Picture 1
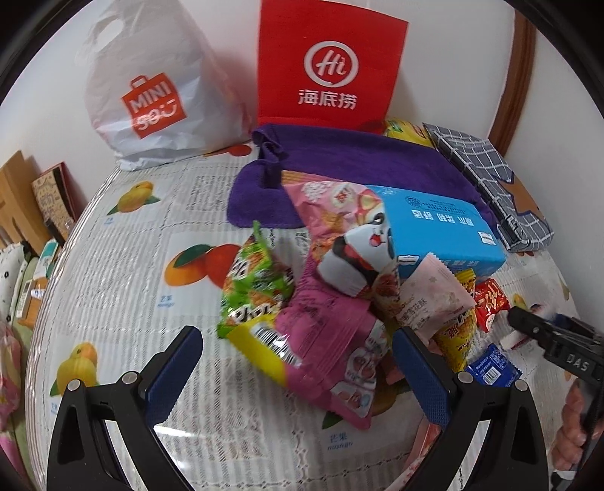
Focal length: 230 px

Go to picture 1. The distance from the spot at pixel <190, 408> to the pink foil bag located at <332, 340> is 11.0 cm.
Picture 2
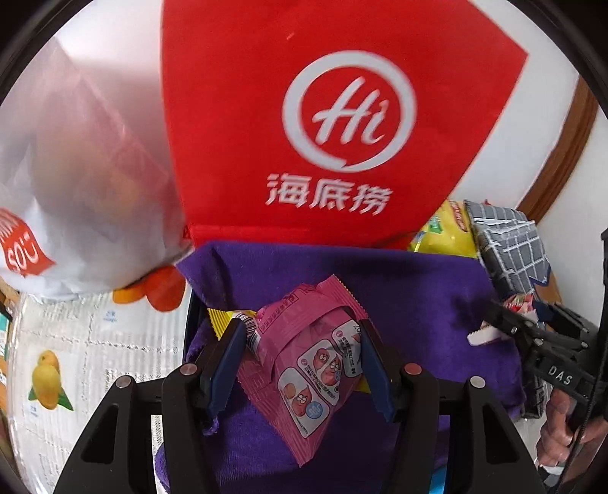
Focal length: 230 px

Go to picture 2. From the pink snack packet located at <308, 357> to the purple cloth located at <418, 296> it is 18.6 cm.
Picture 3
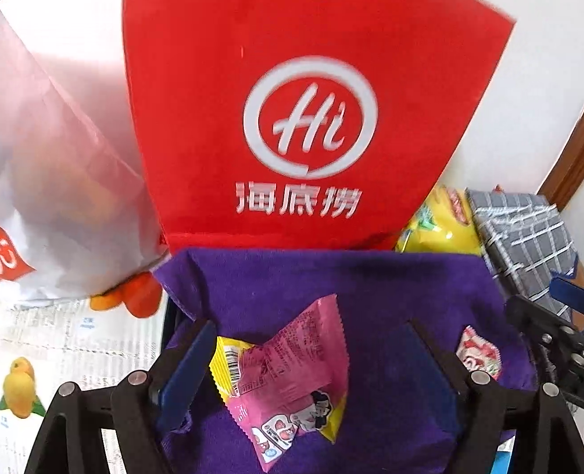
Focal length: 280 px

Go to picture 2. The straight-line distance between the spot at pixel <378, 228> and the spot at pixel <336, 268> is 5.3 cm.
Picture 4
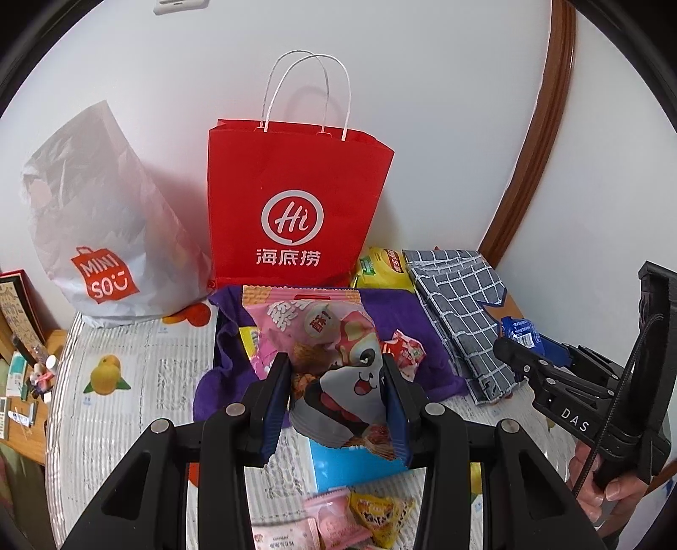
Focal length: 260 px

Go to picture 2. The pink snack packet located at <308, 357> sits 9.5 cm from the camera.
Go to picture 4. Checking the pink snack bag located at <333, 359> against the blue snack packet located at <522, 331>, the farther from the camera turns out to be the blue snack packet.
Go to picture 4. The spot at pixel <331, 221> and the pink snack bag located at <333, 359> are 27.3 cm apart.
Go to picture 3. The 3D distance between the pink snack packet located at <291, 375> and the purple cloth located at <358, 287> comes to 13.6 cm.
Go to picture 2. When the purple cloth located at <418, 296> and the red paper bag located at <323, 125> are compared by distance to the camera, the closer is the red paper bag.
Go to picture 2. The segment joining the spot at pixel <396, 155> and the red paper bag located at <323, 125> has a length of 5.7 cm.
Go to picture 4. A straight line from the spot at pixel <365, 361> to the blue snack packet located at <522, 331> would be 15.7 cm long.
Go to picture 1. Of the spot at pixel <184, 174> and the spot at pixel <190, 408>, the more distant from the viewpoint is the spot at pixel <184, 174>.
